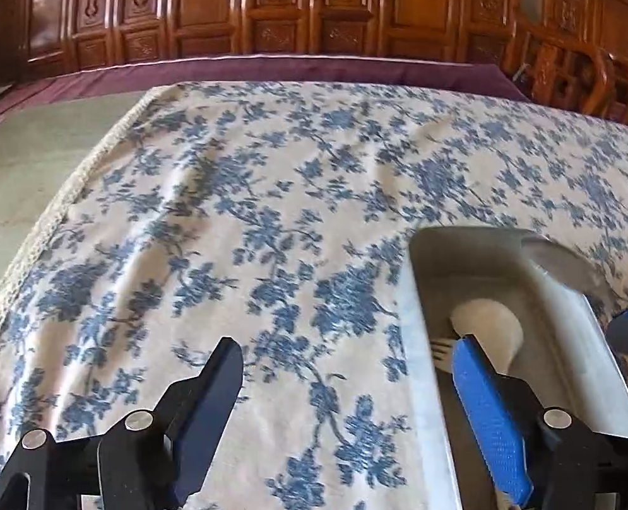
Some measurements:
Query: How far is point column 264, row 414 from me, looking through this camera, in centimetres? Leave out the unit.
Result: 22.1
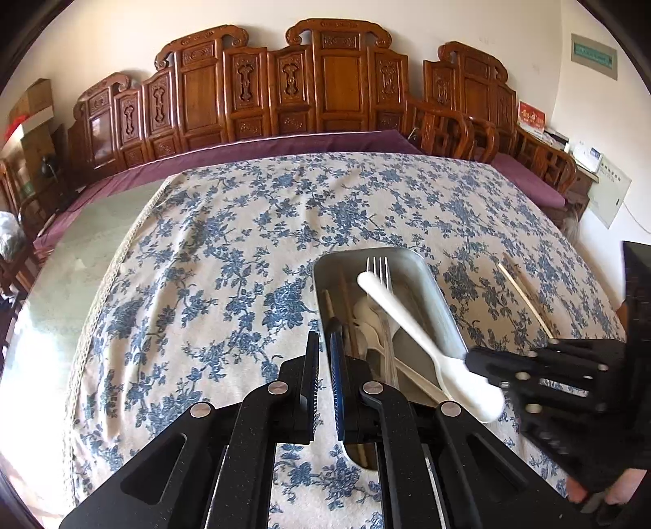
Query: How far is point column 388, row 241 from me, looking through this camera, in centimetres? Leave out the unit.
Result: 36.0
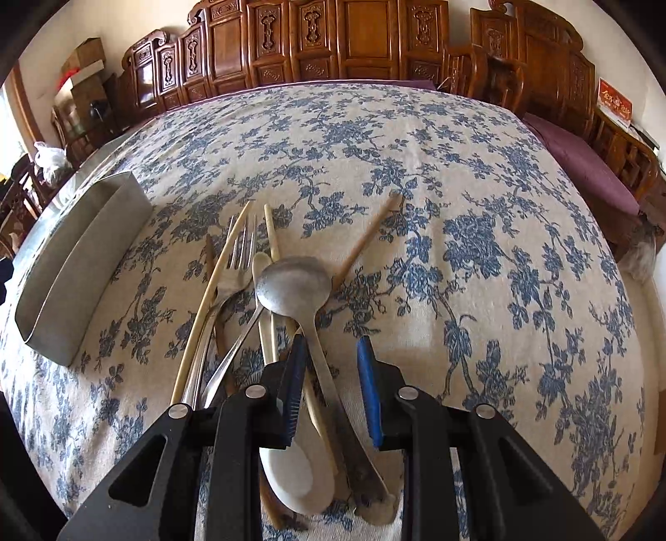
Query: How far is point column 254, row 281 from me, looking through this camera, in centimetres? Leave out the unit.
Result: 15.9
